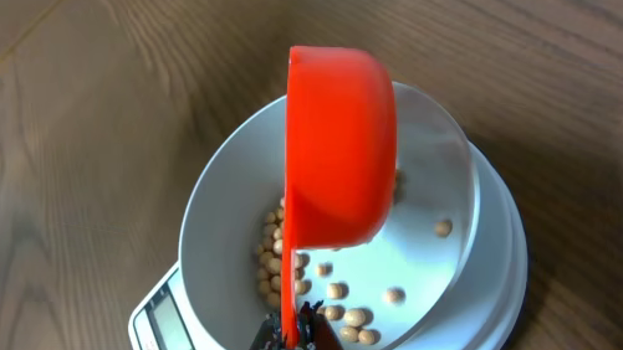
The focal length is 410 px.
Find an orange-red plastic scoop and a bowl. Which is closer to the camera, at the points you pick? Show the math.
Orange-red plastic scoop: pixel (341, 130), depth: about 10.3 cm
Bowl: pixel (413, 261), depth: about 16.3 cm
Comparison: 10.3 < 16.3
Closer to the camera: orange-red plastic scoop
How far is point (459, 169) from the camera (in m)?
0.14
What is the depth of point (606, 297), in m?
0.16
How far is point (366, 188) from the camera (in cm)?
10.4
